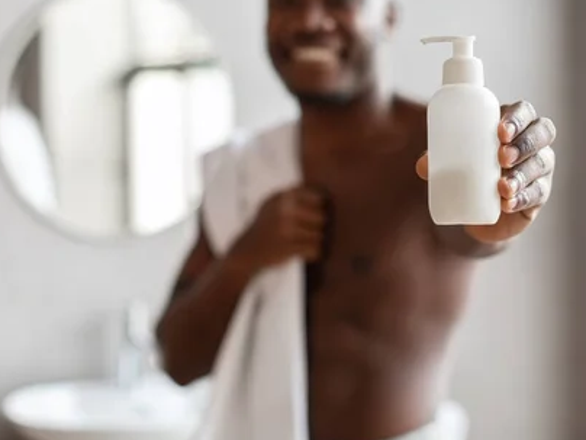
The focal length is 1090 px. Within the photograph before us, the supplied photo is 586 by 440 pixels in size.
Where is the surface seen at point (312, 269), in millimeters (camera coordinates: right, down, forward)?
(20, 51, 1130)

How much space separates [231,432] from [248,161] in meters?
0.30

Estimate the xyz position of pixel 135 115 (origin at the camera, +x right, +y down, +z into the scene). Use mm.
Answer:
(-286, -190, 1972)

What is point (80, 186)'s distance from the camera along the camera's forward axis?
6.43 ft

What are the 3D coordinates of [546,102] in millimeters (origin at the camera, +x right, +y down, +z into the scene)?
(513, -238, 2198)

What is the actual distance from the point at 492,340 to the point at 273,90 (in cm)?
68

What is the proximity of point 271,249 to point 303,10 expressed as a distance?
0.24 meters

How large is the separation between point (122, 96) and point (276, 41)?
90 cm

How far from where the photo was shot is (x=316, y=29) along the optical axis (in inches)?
42.4

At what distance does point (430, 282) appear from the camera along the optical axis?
1057 mm

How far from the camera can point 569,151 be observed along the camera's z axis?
2.20 meters

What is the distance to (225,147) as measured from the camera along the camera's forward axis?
1.26 metres

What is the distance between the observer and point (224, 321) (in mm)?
1197

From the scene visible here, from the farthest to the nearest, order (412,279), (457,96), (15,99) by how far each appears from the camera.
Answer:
1. (15,99)
2. (412,279)
3. (457,96)

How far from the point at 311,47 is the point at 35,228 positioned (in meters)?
0.99

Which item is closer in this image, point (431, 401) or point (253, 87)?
point (431, 401)

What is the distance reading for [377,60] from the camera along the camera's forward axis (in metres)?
1.12

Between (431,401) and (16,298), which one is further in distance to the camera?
(16,298)

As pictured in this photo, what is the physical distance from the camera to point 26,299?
1922 mm

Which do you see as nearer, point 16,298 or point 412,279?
point 412,279

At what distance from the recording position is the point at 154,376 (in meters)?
1.95

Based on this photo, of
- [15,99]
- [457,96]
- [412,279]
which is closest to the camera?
[457,96]

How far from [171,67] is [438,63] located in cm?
54
